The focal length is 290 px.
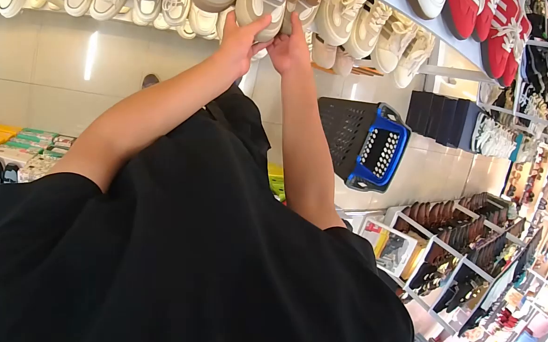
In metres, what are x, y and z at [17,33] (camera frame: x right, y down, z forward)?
(-1.254, -0.647, 0.893)

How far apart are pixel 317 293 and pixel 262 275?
0.295ft

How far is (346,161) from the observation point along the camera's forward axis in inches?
48.11

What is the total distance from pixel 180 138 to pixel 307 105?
0.24 meters

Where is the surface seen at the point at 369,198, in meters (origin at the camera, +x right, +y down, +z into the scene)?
(0.798, 0.248, 2.312)

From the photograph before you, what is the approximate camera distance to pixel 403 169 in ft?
8.79

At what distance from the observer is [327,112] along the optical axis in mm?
1569

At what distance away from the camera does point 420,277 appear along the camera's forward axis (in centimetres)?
200.8

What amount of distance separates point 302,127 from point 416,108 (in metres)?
1.92

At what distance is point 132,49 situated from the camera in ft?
3.95

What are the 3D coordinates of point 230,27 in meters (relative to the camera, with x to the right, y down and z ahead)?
(-0.073, -0.259, 0.477)

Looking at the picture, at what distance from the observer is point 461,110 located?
1.65 meters

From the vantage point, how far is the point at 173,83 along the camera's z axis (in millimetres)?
411

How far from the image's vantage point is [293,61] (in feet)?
1.72

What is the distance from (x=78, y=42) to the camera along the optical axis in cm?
107.3
